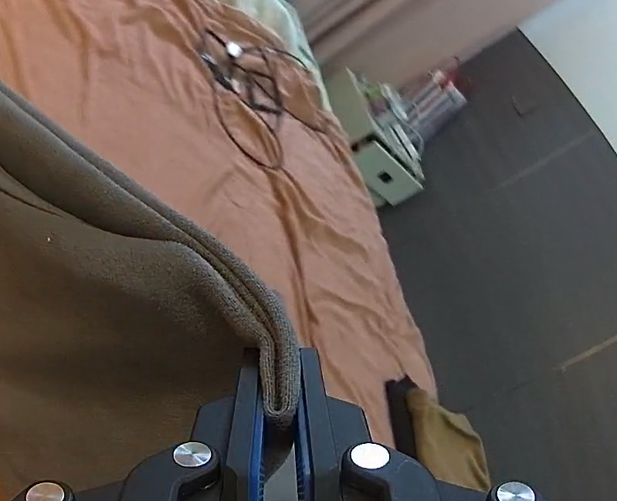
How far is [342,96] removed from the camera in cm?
167.4

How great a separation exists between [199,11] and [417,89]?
4.002ft

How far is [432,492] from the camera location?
0.067 metres

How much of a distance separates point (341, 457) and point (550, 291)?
1.632 meters

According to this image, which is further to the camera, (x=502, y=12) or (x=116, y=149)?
(x=502, y=12)

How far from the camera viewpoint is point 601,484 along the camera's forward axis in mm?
1179

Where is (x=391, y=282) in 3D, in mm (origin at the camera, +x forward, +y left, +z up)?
(939, -166, -64)

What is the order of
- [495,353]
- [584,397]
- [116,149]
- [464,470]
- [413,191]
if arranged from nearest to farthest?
1. [116,149]
2. [464,470]
3. [584,397]
4. [495,353]
5. [413,191]

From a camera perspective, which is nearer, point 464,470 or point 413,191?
point 464,470

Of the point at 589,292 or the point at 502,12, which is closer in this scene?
the point at 589,292

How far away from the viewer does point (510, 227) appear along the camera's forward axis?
162.6cm

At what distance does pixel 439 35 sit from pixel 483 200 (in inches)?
26.20

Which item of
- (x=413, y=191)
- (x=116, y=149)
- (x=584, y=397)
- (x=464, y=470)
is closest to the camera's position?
(x=116, y=149)

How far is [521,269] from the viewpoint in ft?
5.133

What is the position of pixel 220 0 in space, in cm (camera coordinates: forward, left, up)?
(83.2, 16.8, 49.4)

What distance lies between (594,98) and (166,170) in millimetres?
1686

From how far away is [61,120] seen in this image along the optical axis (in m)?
0.429

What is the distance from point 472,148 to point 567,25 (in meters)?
0.723

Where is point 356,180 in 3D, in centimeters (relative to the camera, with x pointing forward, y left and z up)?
(107.0, -11.0, 15.9)

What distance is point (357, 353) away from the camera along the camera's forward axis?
2.269 feet

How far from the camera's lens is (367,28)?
158.8 cm

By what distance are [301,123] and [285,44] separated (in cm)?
19.0

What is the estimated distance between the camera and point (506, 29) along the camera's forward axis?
174.1 cm
